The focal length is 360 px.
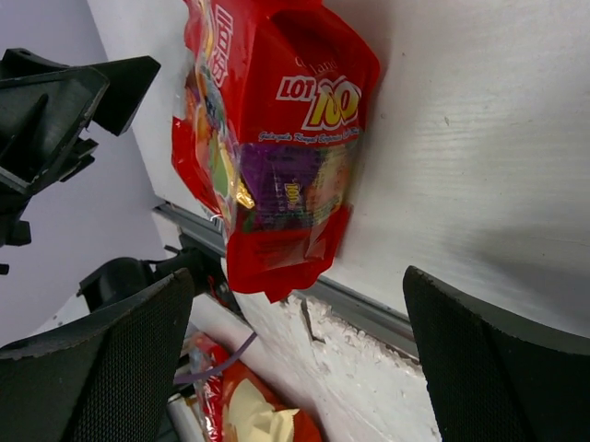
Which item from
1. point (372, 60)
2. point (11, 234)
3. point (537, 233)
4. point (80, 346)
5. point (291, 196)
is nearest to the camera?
point (80, 346)

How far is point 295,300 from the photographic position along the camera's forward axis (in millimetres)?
295

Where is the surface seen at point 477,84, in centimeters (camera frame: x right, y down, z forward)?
(6.1, -4.9, 12.4)

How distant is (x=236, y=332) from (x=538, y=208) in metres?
0.499

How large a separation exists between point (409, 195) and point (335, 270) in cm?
9.5

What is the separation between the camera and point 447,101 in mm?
136

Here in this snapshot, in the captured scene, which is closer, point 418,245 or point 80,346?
point 80,346

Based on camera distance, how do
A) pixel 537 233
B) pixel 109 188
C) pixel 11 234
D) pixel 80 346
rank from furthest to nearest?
pixel 109 188 → pixel 11 234 → pixel 537 233 → pixel 80 346

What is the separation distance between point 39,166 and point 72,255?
21.14 inches

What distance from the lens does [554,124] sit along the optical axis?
0.109 m

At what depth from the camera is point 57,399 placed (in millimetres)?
69

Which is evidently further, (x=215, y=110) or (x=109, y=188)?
(x=109, y=188)

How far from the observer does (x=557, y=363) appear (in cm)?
6.3

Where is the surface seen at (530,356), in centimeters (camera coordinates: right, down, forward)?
(4.5, 2.5, 7.0)

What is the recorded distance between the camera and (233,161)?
0.159 meters

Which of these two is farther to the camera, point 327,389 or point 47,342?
point 327,389

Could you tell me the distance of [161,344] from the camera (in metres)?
0.110

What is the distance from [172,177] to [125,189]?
0.763 ft

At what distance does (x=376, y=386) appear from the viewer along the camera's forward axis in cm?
23.8

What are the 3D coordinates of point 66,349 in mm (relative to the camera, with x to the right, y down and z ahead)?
(-47, 25, 71)

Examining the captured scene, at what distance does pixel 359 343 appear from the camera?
0.236 m

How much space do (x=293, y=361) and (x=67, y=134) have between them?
0.281 metres

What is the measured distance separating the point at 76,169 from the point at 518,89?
286mm
